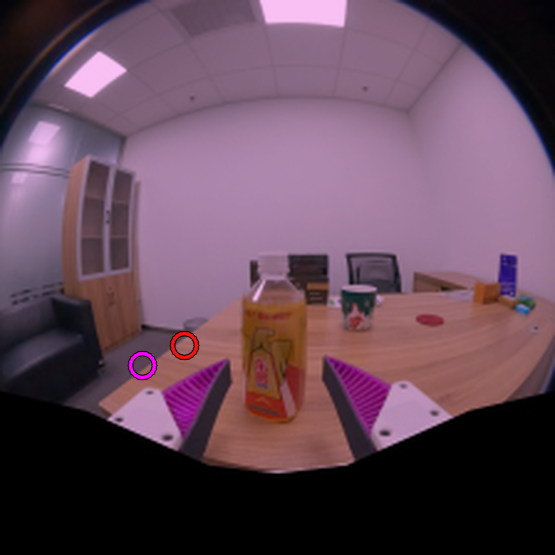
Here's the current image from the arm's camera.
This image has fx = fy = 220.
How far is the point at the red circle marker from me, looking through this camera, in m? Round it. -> about 0.39 meters
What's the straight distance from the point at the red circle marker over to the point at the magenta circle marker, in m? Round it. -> about 1.41 meters
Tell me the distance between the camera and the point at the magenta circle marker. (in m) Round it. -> about 1.34 meters
